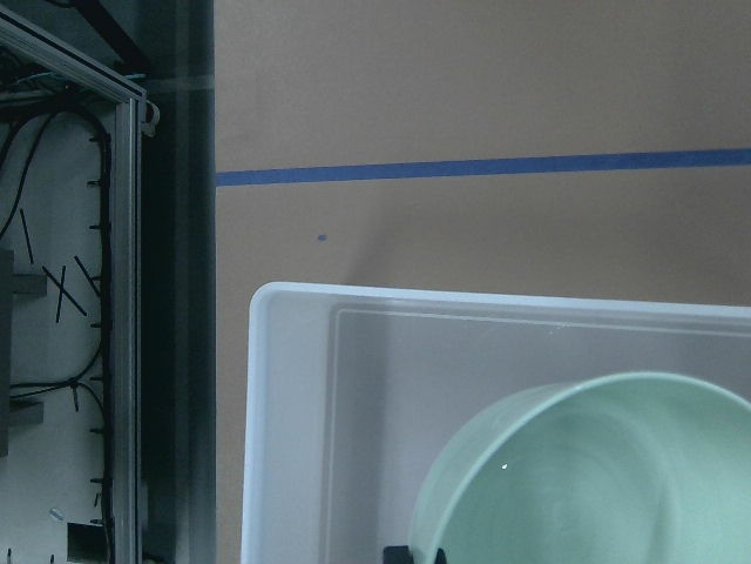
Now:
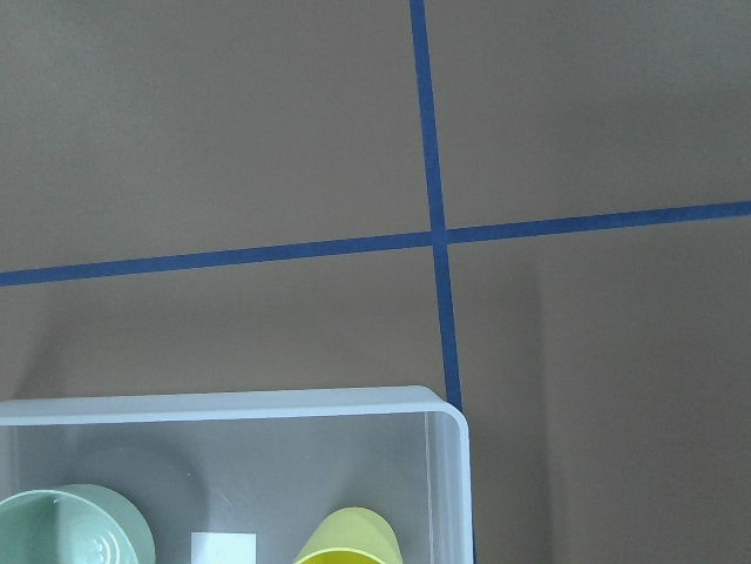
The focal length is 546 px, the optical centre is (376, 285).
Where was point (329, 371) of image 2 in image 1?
[702, 299]
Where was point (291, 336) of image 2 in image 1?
[659, 255]
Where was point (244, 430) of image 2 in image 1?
[594, 355]
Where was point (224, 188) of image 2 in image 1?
[593, 84]
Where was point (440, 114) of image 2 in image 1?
out of view
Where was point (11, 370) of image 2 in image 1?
[336, 268]
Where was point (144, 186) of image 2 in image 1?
[500, 79]
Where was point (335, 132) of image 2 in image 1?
[734, 23]
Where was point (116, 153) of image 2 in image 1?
[471, 43]
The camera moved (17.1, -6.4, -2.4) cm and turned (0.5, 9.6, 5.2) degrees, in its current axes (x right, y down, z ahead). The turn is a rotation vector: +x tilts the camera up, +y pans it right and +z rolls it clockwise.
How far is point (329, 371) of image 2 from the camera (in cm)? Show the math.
Match in image 1: (702, 299)
Lens distortion: small
With the camera's turn undone = (702, 299) rotated by (-0.5, -9.6, -5.2) degrees = (588, 279)
Disparity in x = 588 - 329 = 259 px
Pixels from centre = 588 - 376 = 212 px
Depth = (focal length * move right - pixels from centre * move ahead) / disparity = (546 * 17.1 - 212 * (-2.4)) / 259 = (9336.6 - (-508.8)) / 259 = 9845.4 / 259 = 38.0 cm
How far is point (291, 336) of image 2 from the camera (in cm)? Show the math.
Match in image 1: (659, 255)
Lens distortion: small
With the camera's turn undone = (659, 255) rotated by (-0.5, -9.6, -5.2) degrees = (548, 242)
Disparity in x = 548 - 291 = 257 px
Pixels from centre = 548 - 376 = 172 px
Depth = (focal length * move right - pixels from centre * move ahead) / disparity = (546 * 17.1 - 172 * (-2.4)) / 257 = (9336.6 - (-412.8)) / 257 = 9749.4 / 257 = 37.9 cm
